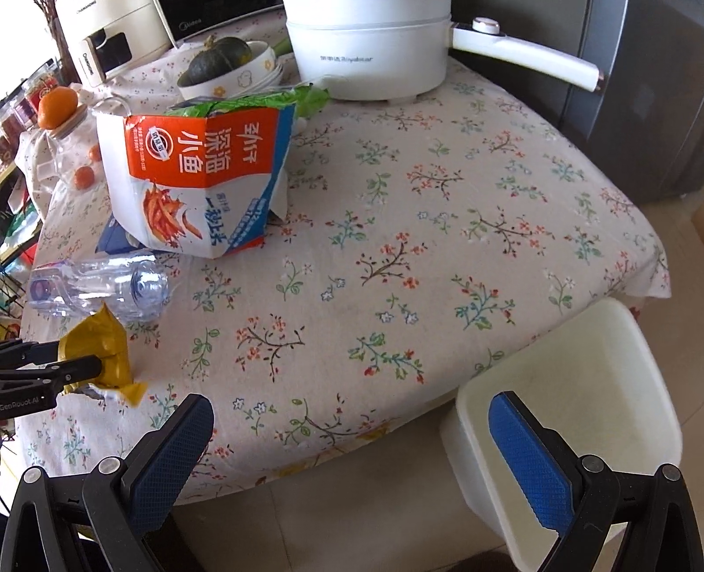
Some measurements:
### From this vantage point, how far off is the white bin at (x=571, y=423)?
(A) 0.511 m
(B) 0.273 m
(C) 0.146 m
(B) 0.273 m

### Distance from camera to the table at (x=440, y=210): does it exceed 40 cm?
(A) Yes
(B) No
(B) No

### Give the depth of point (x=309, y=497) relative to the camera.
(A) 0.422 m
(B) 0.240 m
(A) 0.422 m

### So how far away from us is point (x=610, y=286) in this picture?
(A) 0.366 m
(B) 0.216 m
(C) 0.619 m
(B) 0.216 m

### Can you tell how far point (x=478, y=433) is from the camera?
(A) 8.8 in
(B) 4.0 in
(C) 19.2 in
(A) 8.8 in

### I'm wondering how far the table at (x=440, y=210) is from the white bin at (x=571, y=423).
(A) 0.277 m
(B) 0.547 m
(A) 0.277 m

